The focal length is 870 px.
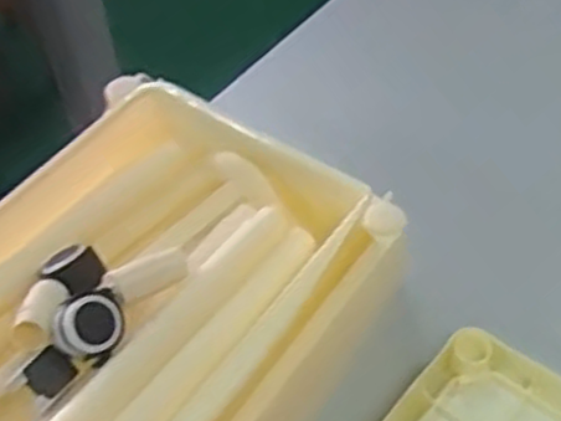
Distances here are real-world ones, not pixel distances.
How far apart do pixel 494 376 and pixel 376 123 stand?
0.419 metres

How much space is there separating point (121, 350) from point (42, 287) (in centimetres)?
9.2

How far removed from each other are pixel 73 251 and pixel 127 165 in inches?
4.75

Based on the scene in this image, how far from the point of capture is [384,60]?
104.4cm

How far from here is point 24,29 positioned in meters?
1.895

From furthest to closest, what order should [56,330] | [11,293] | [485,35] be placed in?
[485,35] > [11,293] > [56,330]

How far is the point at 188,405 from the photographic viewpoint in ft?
1.991

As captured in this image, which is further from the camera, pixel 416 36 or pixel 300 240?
pixel 416 36

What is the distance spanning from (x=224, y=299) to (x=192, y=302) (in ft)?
0.077

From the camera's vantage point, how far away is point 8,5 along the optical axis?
182.1 cm

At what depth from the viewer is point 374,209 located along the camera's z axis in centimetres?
72.6

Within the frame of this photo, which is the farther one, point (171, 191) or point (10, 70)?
point (10, 70)

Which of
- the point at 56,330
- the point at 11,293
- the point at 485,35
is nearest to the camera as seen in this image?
the point at 56,330

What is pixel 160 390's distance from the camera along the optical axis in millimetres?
614

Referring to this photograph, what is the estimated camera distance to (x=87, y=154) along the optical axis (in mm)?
768

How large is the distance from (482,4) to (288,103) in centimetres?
25.6

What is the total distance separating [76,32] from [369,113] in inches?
42.97

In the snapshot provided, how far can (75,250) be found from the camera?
69.8 cm

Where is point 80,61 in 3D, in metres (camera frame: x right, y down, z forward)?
(-0.456, -0.339, 2.005)

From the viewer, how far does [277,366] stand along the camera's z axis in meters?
0.650

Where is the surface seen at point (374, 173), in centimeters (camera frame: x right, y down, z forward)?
(11.4, -4.5, 105.9)

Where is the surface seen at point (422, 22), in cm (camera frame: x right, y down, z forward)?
(16.9, -22.2, 102.8)

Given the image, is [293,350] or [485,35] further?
[485,35]
